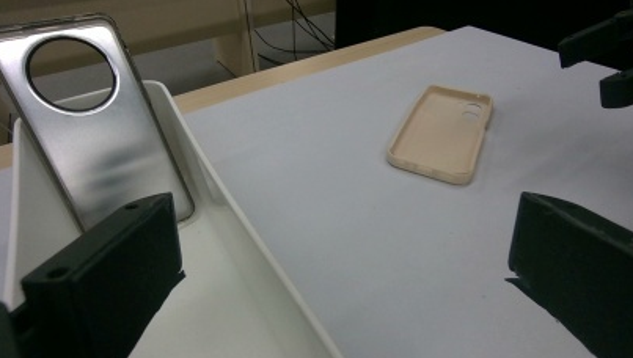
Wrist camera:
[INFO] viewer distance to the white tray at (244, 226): 0.157m
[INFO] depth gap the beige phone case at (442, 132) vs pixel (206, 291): 0.141m
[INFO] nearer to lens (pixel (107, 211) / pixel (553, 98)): pixel (107, 211)
